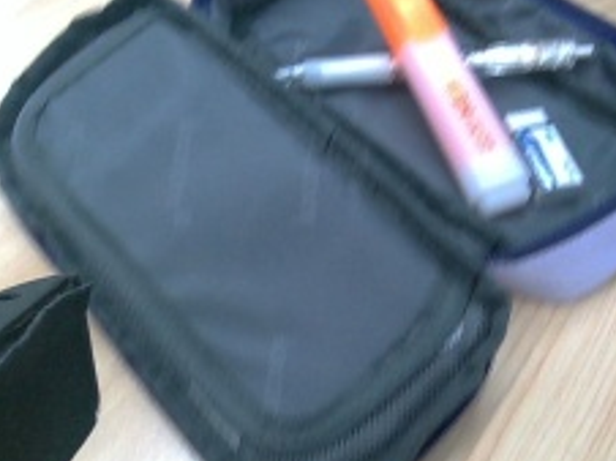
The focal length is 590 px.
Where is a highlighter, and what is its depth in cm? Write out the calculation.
Location: (491, 173)
Endpoints: (418, 105), (473, 76)
Size in the image = sqrt((473 - 418)^2 + (105 - 76)^2) = 62 px
Real size: about 2.5 cm
Distance from the camera = focal length * real size / size in the image = 590 * 2.5 / 62 = 23.8 cm
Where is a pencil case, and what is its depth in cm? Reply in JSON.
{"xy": [282, 257], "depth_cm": 20.0}
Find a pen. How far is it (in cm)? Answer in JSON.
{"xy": [366, 69], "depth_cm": 25.7}
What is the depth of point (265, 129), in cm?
21.9
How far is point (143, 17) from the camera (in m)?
0.24
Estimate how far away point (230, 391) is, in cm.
18.6
